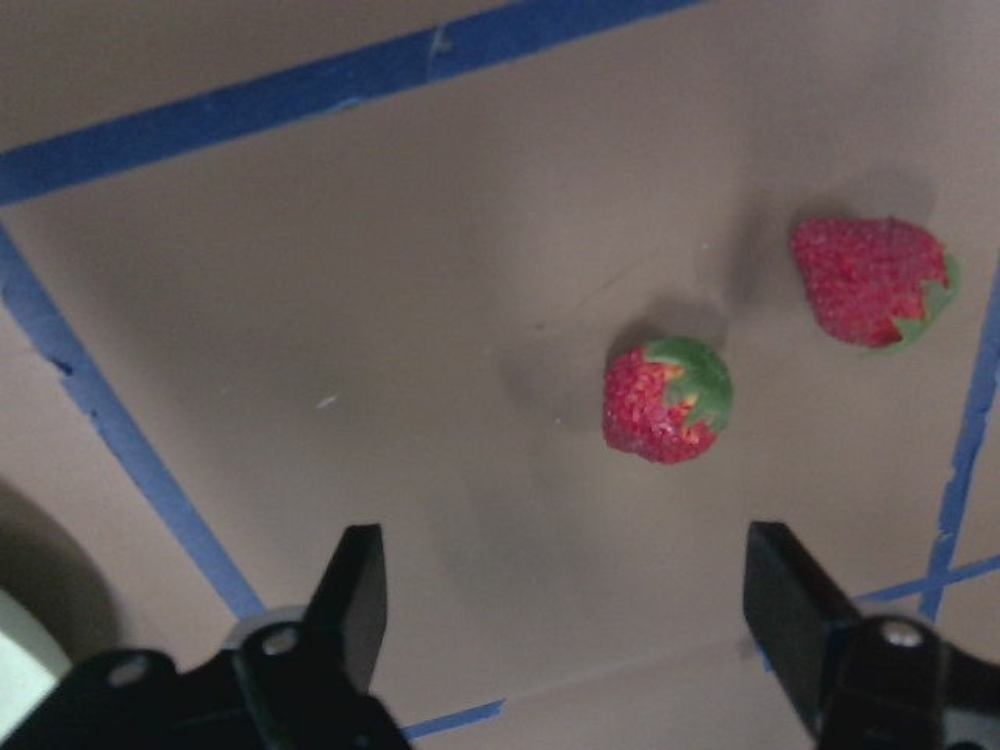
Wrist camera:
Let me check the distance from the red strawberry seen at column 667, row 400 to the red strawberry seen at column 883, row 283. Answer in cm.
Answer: 5.5
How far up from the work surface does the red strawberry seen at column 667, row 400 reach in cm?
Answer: 2.8
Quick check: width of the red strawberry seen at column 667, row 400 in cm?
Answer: 3.1
